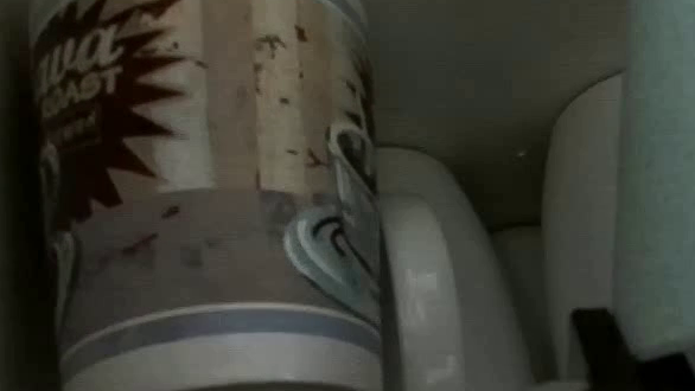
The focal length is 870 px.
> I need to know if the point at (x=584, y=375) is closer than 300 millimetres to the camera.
yes
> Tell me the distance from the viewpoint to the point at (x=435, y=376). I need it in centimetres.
21.8 centimetres
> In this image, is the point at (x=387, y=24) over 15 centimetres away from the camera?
yes
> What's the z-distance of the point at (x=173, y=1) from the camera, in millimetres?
211 millimetres
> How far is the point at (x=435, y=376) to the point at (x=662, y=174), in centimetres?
9.8 centimetres
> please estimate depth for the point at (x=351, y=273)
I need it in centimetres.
20.1 centimetres
